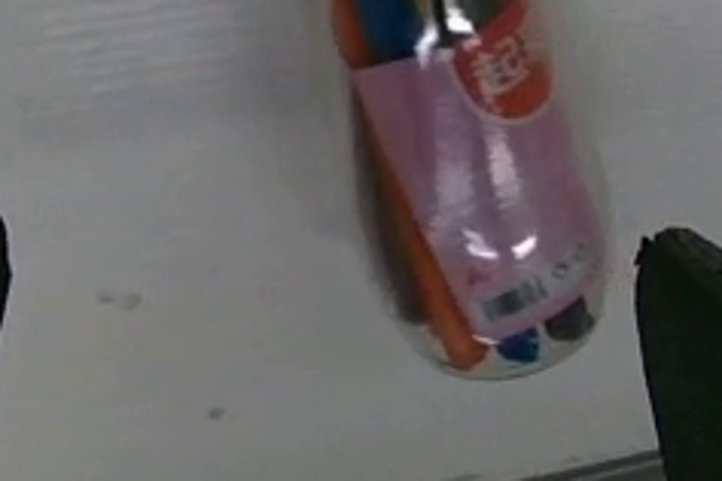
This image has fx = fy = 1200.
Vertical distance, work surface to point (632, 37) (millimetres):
0
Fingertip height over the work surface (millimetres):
84
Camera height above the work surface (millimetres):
203
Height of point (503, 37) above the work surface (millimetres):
38
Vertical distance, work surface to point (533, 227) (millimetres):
43
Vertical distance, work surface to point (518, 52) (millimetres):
38
